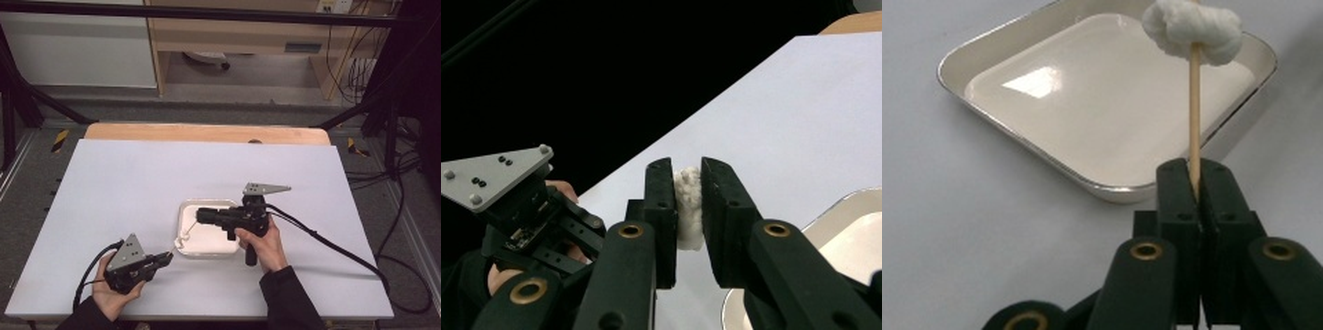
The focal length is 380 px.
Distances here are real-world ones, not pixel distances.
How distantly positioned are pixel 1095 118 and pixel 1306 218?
0.380 ft

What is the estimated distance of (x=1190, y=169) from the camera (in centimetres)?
9.8

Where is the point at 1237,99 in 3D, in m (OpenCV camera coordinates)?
(0.078, -0.038, 0.212)

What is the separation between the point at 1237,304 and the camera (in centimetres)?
7.4

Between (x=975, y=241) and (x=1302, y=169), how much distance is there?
15.3cm

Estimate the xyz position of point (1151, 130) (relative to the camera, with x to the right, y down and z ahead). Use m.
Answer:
(0.026, -0.018, 0.199)

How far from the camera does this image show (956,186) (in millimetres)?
183

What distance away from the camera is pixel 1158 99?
21.6cm

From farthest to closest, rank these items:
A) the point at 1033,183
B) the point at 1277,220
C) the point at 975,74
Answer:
the point at 975,74 > the point at 1033,183 > the point at 1277,220

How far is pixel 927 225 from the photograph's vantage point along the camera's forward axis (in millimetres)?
169

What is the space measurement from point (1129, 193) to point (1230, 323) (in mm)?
84

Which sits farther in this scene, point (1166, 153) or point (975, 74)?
point (975, 74)

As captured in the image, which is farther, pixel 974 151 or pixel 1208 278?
pixel 974 151

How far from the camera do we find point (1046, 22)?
0.849ft

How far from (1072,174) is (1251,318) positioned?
0.104 metres

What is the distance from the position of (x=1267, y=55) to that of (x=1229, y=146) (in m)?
0.070

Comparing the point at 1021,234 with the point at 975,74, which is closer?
the point at 1021,234

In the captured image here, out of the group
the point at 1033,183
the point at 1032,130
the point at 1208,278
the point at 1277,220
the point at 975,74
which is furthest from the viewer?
the point at 975,74

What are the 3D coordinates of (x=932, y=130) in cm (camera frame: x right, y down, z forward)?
(-8.7, -1.8, 20.9)

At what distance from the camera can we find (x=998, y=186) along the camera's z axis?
0.595 ft

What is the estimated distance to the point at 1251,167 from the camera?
180 mm

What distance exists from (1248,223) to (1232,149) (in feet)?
0.407

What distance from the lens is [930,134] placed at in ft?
0.680
